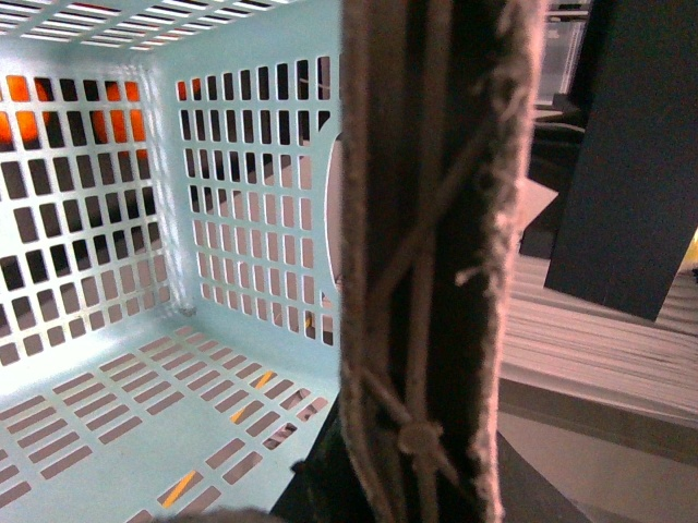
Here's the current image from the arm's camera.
Let me know the depth of point [121, 126].
29.4 centimeters
Let me know the depth of point [86, 102].
27.6 centimeters
Let me know the depth of point [172, 426].
26.4 centimeters
Let me know the depth of point [109, 375].
30.3 centimeters
Let me know the depth of point [170, 423].
26.6 centimeters
Let me know the depth of point [103, 89].
28.5 centimeters
I'd like to know the distance between point [172, 426] and point [121, 126].
20.1 centimeters
